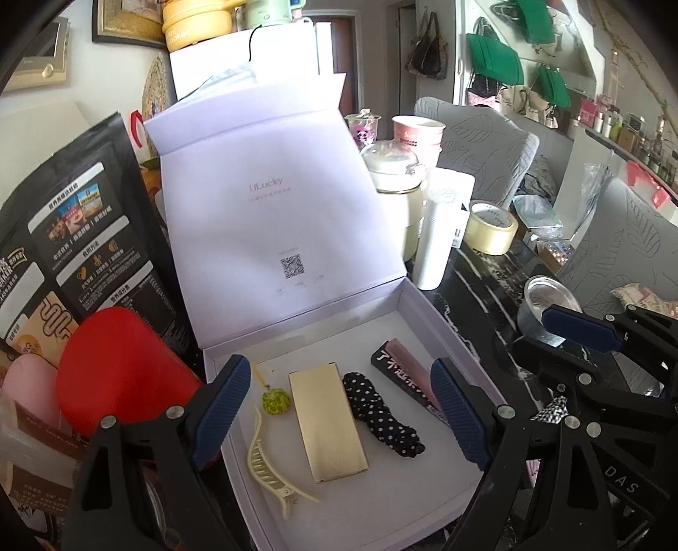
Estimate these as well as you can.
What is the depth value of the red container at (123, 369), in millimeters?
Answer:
108 mm.
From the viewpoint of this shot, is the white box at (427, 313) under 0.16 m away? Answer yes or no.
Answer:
no
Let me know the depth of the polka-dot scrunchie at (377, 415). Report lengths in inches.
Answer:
It's 8.0 in away.
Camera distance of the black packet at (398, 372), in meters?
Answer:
0.235 m or so.
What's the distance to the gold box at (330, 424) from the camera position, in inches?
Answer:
7.4 in.
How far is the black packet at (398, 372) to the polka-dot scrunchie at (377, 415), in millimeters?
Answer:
approx 49 mm
